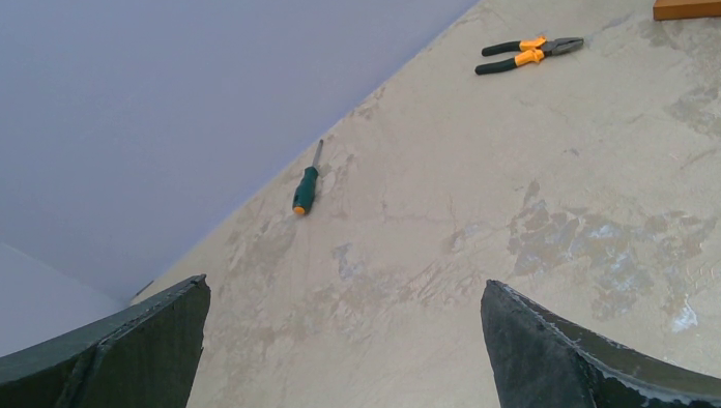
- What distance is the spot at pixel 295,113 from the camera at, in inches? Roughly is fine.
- 29 in or so.
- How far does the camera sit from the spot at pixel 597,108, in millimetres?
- It's roughly 504 mm from the lens.
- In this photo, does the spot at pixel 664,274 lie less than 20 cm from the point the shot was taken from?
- No.
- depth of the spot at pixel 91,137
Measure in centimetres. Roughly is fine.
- Looks like 63 cm.
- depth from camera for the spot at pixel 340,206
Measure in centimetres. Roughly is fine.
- About 63 cm.
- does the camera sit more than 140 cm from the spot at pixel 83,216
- No.
